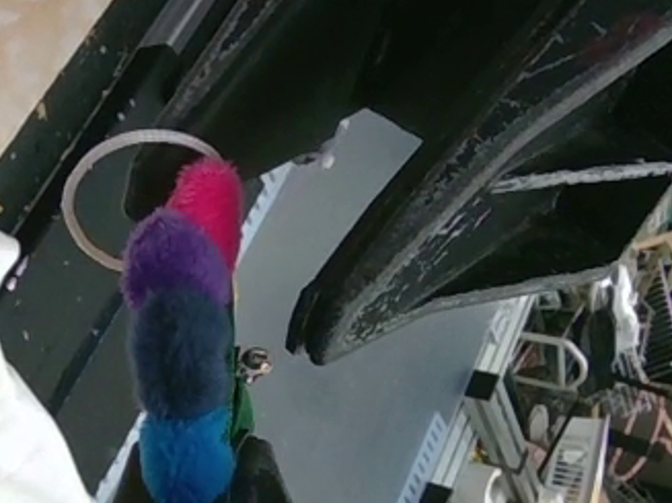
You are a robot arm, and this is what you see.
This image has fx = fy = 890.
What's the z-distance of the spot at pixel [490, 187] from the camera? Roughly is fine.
15 cm.
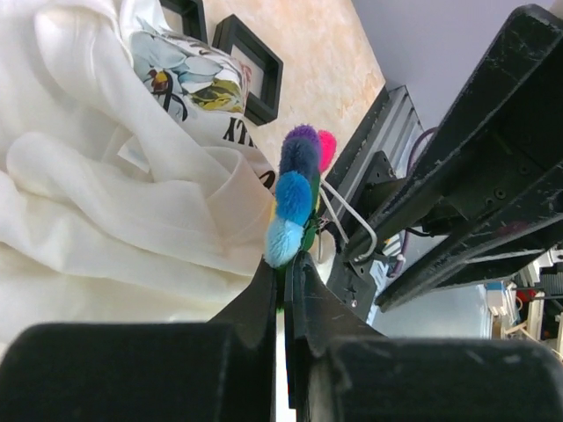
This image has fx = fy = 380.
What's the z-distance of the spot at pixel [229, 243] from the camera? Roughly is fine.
20 cm.
